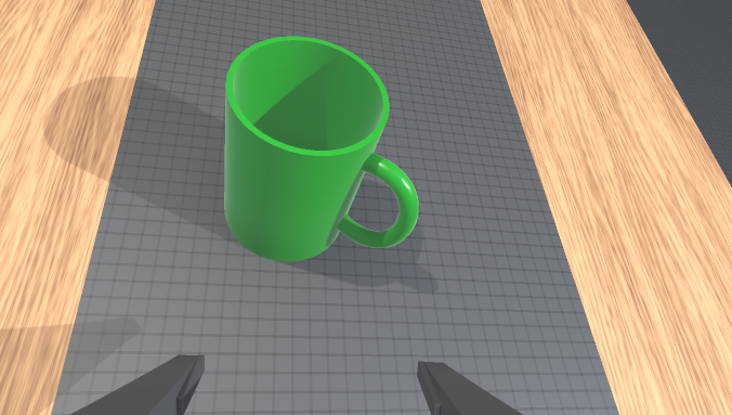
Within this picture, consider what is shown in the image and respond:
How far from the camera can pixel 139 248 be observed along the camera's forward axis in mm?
260

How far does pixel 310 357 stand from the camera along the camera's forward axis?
0.829ft

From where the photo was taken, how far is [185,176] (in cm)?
29.4

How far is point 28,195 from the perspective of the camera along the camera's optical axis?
26.0 centimetres

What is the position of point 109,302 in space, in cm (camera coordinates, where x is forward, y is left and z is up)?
(24.0, 13.7, -5.1)

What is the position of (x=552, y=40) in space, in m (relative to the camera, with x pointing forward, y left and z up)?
(0.491, -0.188, 0.168)

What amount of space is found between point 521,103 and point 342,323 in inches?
10.48

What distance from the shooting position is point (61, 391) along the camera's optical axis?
212mm

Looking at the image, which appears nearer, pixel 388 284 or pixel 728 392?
pixel 388 284

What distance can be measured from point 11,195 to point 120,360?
12.0 centimetres

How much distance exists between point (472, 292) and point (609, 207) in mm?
153

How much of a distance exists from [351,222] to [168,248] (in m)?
0.11

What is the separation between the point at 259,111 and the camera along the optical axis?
10.41 inches

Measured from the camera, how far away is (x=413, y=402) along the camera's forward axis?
255 mm

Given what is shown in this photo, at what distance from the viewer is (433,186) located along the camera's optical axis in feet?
1.13
